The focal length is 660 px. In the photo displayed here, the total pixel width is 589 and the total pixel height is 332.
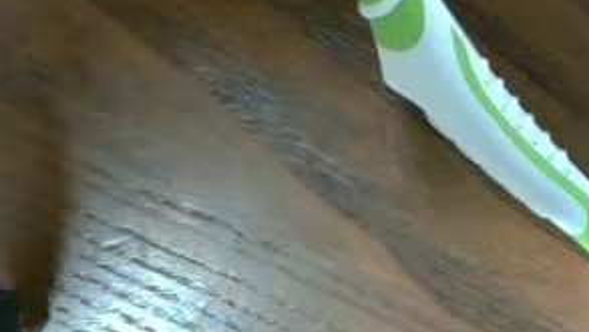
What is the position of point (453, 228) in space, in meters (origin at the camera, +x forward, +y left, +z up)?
(0.103, -0.025, -0.009)

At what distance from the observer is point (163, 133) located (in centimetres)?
9.2

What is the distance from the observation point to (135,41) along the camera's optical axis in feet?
0.282

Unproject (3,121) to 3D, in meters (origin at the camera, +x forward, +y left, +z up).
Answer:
(0.090, 0.040, 0.006)

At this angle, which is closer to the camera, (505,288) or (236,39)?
(236,39)

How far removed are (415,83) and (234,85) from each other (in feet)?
0.081

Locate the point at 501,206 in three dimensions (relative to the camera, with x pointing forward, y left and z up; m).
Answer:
(0.101, -0.032, -0.006)

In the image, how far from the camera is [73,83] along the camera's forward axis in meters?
0.088

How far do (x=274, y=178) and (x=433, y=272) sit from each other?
3.1 centimetres

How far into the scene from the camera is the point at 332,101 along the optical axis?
0.092 m

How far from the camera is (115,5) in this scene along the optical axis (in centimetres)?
8.4

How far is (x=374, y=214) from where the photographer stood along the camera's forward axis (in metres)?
0.100

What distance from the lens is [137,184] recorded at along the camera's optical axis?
96 millimetres

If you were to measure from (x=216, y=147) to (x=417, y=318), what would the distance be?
4.5 centimetres

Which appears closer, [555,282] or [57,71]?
[57,71]

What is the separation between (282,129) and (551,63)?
0.130 feet

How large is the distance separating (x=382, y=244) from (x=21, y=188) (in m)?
0.054

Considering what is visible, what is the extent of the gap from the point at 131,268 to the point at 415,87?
0.051 meters

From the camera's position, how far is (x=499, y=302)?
0.110 meters

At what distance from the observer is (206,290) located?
10.5cm
